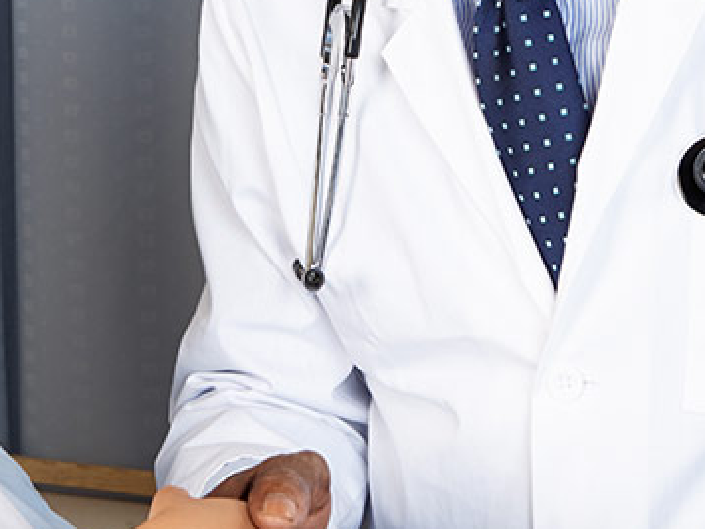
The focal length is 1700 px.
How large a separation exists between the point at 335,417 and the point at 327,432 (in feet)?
0.09

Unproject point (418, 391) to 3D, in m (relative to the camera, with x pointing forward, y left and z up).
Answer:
(1.48, -0.06, -0.11)

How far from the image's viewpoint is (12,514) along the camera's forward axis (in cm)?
138

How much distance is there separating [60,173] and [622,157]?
136cm

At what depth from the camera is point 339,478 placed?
156 centimetres

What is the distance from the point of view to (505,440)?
1.44 meters

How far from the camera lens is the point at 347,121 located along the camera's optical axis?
150 cm

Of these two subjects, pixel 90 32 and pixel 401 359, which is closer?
pixel 401 359

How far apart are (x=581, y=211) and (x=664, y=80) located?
0.41ft

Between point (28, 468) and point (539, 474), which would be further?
point (28, 468)

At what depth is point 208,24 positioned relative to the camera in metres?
1.62

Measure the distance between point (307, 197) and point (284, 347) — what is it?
148 millimetres

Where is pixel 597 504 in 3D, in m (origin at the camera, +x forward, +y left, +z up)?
(1.40, -0.20, -0.19)

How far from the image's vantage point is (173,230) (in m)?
2.57

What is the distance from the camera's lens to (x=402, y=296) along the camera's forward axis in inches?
58.1

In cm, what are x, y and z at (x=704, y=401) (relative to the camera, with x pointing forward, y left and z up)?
(138, -28, -11)

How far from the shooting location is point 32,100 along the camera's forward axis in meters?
2.54

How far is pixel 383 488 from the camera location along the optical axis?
1.54 meters

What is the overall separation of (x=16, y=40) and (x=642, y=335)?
141cm

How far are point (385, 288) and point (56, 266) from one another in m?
1.20

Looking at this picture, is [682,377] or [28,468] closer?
[682,377]
